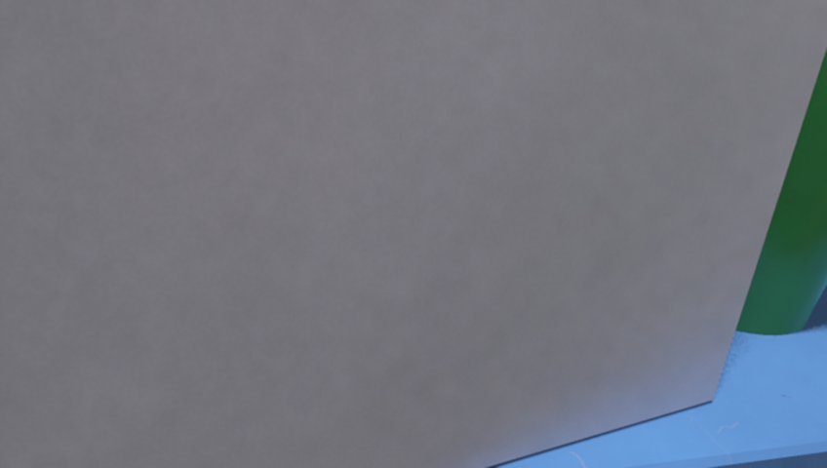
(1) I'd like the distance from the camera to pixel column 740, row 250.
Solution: 0.226 metres.
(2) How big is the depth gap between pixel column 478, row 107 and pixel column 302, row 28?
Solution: 0.026 metres.
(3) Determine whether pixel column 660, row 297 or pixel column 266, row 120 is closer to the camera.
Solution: Pixel column 266, row 120.
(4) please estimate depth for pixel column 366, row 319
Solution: 0.162 metres.
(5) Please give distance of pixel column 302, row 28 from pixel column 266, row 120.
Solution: 0.016 metres.
